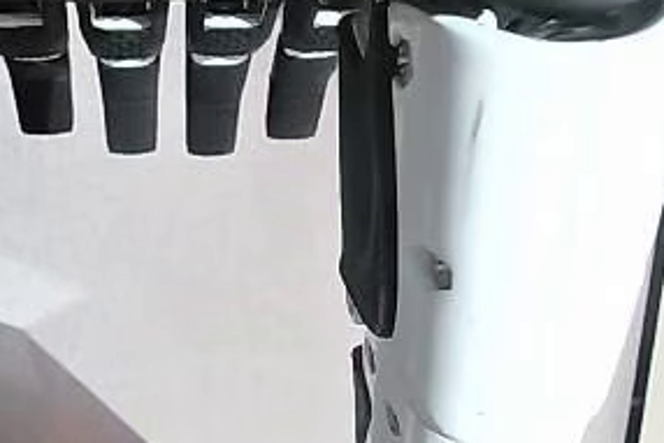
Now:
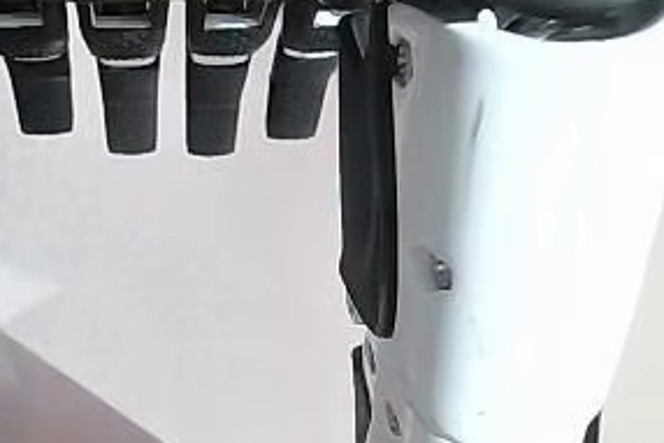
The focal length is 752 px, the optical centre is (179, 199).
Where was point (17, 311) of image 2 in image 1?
[44, 315]
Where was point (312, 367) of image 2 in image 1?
[336, 387]
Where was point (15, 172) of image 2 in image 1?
[51, 176]
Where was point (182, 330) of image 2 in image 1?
[207, 342]
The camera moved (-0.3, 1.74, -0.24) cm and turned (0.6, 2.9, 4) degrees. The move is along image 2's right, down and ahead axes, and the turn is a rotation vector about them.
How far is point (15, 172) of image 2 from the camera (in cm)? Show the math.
Match in image 1: (51, 176)
Lens distortion: small
Corrected for the turn = (51, 176) rotated by (-0.6, -2.9, -4) degrees = (10, 194)
Parallax in y = 194 - 172 = 22 px
Pixels from centre = 194 - 199 = -5 px
Depth = (focal length * move down - pixels from centre * move ahead) / parallax = (752 * 1.74 - (-5) * (-0.24)) / 22 = (1308.48 - 1.2) / 22 = 1307.28 / 22 = 59.4 cm
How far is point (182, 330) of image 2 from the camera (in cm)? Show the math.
Match in image 1: (207, 342)
Lens distortion: small
Corrected for the turn = (207, 342) rotated by (-0.6, -2.9, -4) degrees = (179, 349)
Parallax in y = 349 - 330 = 19 px
Pixels from centre = 349 - 199 = 150 px
Depth = (focal length * move down - pixels from centre * move ahead) / parallax = (752 * 1.74 - 150 * (-0.24)) / 19 = (1308.48 - (-36)) / 19 = 1344.48 / 19 = 70.8 cm
